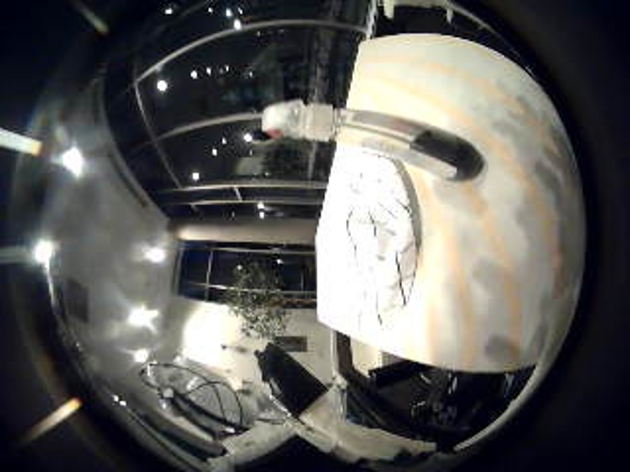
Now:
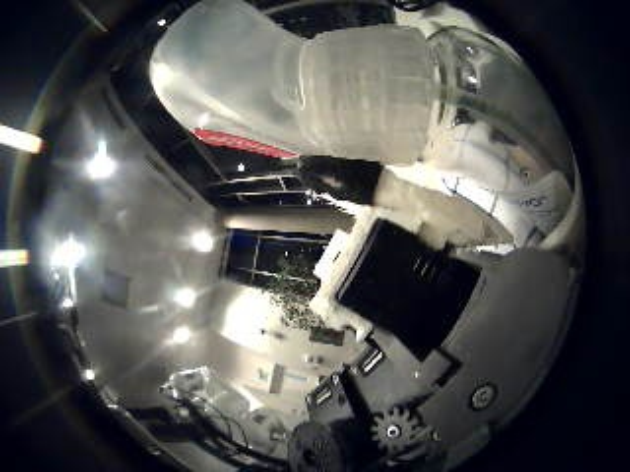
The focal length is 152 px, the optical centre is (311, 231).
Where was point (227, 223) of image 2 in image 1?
[179, 234]
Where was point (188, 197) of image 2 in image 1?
[141, 203]
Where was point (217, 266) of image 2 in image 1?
[170, 281]
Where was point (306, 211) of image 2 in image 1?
[258, 222]
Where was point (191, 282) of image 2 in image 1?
[147, 297]
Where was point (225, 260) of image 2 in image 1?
[177, 275]
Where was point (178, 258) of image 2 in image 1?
[133, 270]
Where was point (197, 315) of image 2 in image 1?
[155, 333]
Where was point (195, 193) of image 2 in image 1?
[149, 199]
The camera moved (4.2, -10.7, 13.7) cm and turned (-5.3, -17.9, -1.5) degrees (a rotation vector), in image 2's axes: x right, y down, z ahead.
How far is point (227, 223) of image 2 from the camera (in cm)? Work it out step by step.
Match in image 1: (179, 234)
Lens distortion: too large to triangulate
Estimated depth ≈ 358.0 cm
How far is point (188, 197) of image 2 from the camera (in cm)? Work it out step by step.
Match in image 1: (141, 203)
Lens distortion: too large to triangulate
Estimated depth ≈ 280.7 cm
